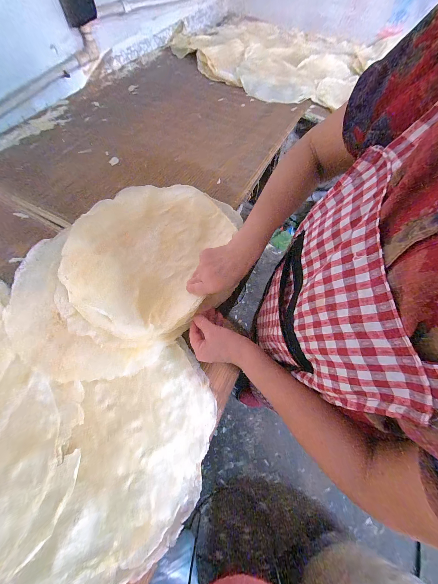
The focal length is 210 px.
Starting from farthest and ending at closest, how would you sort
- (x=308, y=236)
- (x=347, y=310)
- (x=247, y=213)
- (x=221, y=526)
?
(x=221, y=526)
(x=247, y=213)
(x=308, y=236)
(x=347, y=310)

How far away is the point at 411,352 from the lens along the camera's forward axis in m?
0.146

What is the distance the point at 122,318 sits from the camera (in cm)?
37.1

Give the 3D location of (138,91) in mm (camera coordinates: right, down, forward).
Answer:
(-305, -757, 778)

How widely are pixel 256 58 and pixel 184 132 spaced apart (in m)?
0.604

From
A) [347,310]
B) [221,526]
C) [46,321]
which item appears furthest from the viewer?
[221,526]

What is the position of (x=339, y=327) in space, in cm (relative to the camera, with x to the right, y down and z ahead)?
(11.2, 3.3, 19.3)

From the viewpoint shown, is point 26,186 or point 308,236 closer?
point 308,236

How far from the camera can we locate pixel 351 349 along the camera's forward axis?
0.596ft

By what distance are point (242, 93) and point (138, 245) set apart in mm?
786

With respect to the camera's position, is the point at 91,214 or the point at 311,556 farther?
the point at 311,556

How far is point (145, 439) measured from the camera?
0.325m

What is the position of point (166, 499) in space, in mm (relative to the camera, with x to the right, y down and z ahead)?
(-76, 300, 300)

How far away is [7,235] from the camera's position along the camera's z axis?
1.587 ft

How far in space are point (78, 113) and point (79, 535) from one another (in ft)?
3.529

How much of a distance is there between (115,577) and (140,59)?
153.7 cm

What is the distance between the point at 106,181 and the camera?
1.878 ft

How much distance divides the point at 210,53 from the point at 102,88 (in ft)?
1.607

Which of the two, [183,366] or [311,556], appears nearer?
[183,366]

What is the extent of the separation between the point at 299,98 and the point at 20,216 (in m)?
1.016

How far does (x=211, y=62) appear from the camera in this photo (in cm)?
86.2

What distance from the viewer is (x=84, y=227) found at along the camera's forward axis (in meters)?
0.437

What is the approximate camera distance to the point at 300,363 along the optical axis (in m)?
0.257
